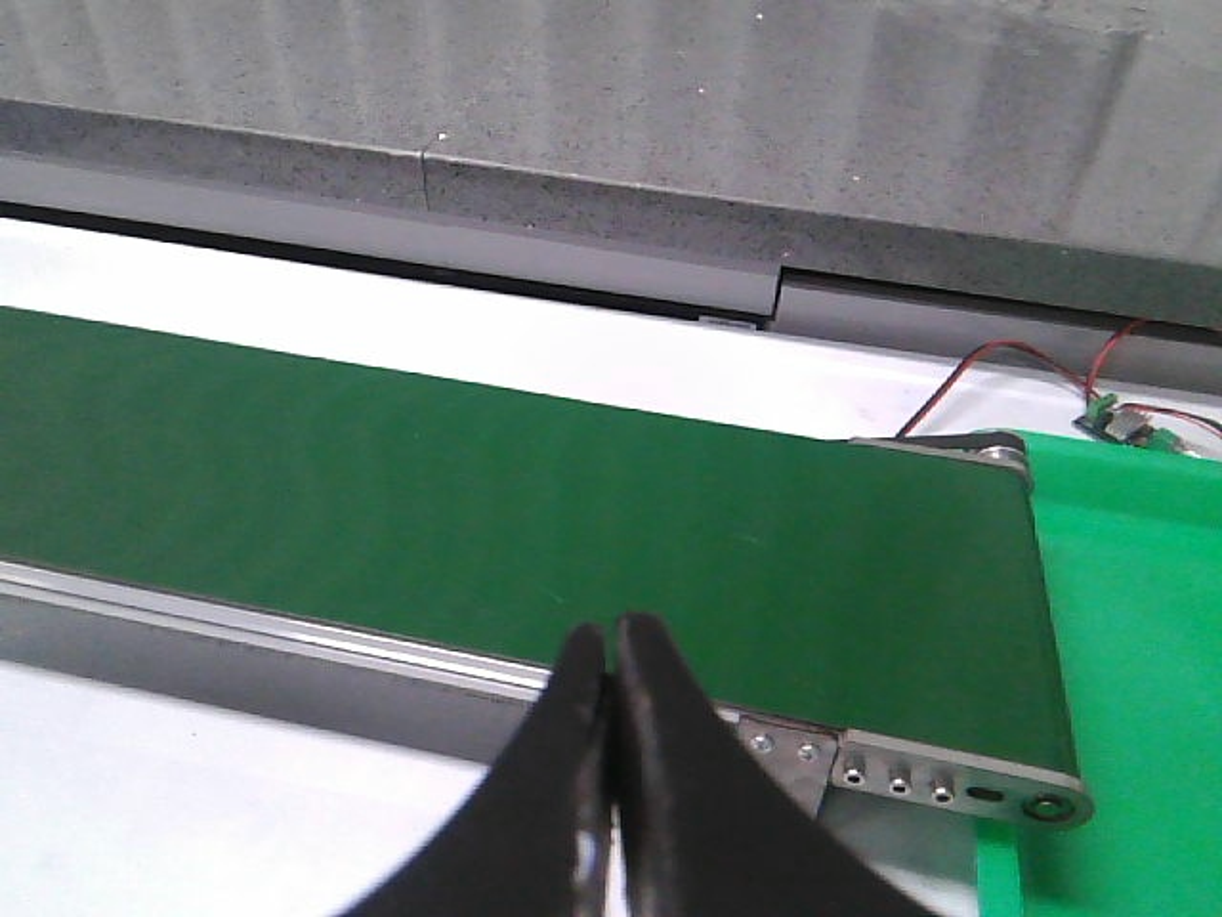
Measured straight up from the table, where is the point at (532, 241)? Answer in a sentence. Relative to the table, the height of the point at (532, 241) is 4 cm.
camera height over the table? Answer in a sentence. The lens's height over the table is 33 cm.
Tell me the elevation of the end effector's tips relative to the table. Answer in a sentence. To bring its tips level with the table, the hand must descend 23 cm.
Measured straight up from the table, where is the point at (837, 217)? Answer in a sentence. The point at (837, 217) is 8 cm above the table.
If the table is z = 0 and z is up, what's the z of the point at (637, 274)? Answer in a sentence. Measured up from the table, the point at (637, 274) is at 2 cm.
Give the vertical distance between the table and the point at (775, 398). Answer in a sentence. Measured up from the table, the point at (775, 398) is at 0 cm.
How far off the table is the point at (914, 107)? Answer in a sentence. Measured up from the table, the point at (914, 107) is at 8 cm.
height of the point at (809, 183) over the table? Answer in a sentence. Measured up from the table, the point at (809, 183) is at 9 cm.
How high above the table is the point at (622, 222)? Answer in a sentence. Measured up from the table, the point at (622, 222) is at 7 cm.
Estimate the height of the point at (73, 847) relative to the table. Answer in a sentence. The point at (73, 847) is 0 cm above the table.
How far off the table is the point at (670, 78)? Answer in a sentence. The point at (670, 78) is 9 cm above the table.
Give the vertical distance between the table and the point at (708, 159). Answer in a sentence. Measured up from the table, the point at (708, 159) is at 9 cm.
